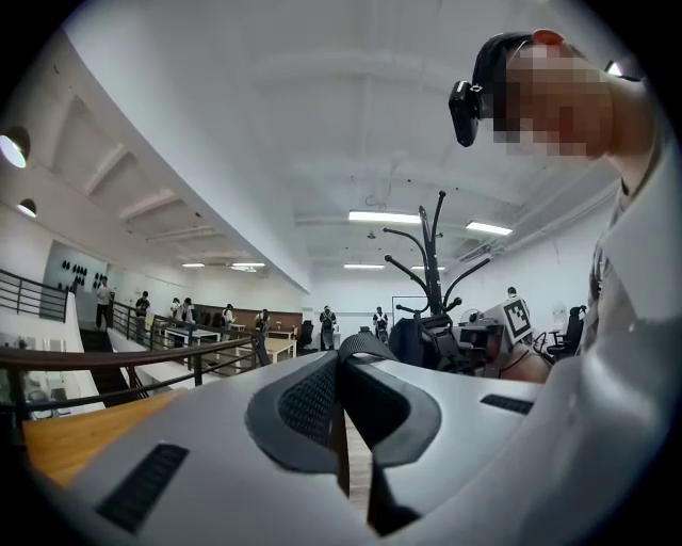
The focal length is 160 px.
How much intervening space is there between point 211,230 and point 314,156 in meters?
3.25

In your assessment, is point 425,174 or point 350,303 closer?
point 425,174

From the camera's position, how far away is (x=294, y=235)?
3522 millimetres

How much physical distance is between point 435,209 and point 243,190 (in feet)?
11.64

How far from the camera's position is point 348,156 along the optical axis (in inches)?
84.27

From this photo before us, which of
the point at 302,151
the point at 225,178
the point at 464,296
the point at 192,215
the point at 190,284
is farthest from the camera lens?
the point at 190,284

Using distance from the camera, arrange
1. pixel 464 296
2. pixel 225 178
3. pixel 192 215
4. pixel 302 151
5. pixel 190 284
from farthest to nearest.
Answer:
pixel 190 284 > pixel 464 296 > pixel 192 215 > pixel 302 151 > pixel 225 178

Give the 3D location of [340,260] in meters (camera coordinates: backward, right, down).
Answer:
(-5.336, 0.132, -0.412)

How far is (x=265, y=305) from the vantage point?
5.37 meters

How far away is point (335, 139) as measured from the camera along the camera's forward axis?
1883 millimetres

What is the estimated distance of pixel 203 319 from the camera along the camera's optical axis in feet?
15.87

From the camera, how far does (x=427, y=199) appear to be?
2.83 m

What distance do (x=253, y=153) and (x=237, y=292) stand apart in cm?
511.3

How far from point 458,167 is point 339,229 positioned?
2.81m

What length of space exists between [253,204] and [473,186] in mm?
3767

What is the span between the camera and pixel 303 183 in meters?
2.63

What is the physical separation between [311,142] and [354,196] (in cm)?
127.9

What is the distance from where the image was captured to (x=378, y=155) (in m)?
2.09

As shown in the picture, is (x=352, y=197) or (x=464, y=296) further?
(x=464, y=296)

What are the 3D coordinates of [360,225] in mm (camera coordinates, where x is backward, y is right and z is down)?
(-3703, 574, -1130)

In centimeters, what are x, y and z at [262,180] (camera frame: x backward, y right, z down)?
(-191.1, -100.8, -126.5)

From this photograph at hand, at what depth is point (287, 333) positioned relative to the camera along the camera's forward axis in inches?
202.96

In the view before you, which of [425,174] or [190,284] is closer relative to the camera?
[425,174]
